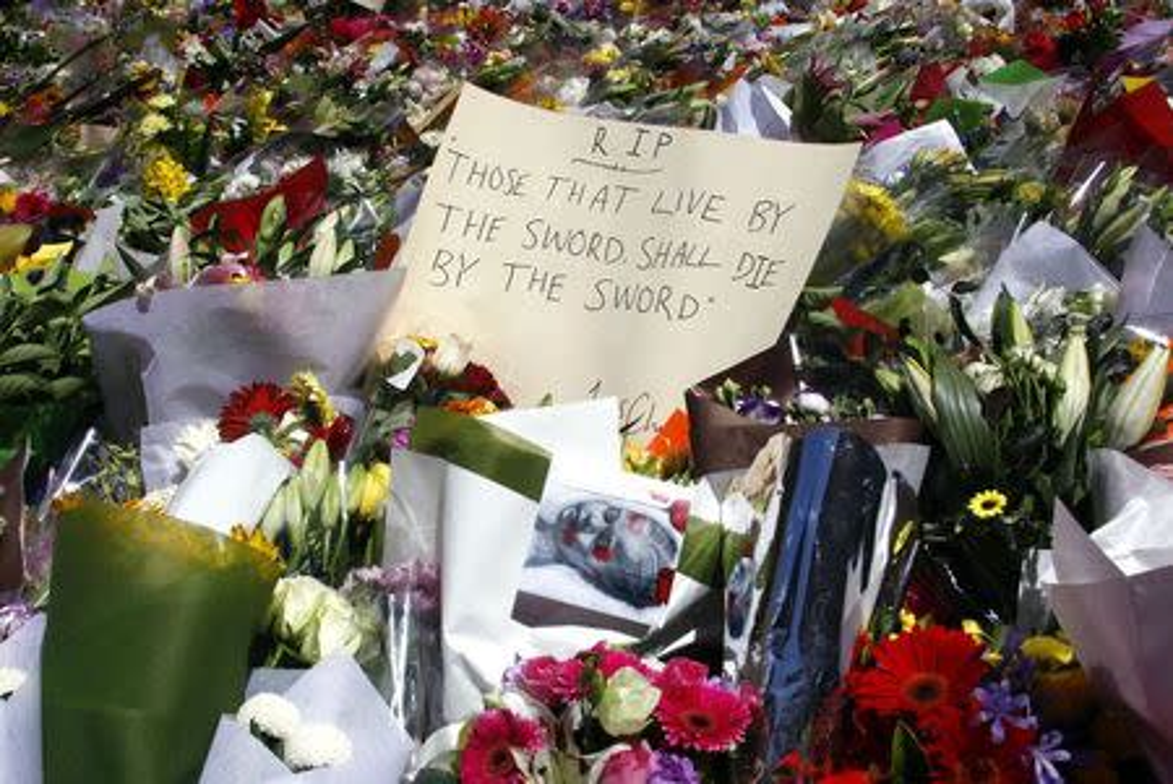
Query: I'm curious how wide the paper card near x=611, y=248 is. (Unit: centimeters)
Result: Somewhere near 40.3 centimeters.
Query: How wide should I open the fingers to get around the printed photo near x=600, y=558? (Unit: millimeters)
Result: Probably around 149 millimeters.
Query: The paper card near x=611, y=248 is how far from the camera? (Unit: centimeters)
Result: 212.0 centimeters from the camera.
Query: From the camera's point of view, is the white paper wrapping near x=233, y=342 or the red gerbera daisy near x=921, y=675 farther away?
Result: I think the white paper wrapping.
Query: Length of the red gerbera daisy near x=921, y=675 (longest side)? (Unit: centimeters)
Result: Maybe 9.1 centimeters.
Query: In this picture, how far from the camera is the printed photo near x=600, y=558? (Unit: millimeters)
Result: Roughly 1670 millimeters from the viewpoint.
